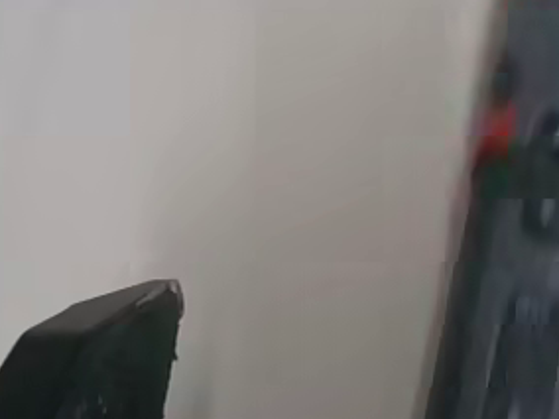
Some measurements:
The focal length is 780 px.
* **the spot at (272,248) range from camera:** 17cm
* **camera depth of the spot at (451,343):** 13cm
* **distance camera to the spot at (294,142):** 18cm
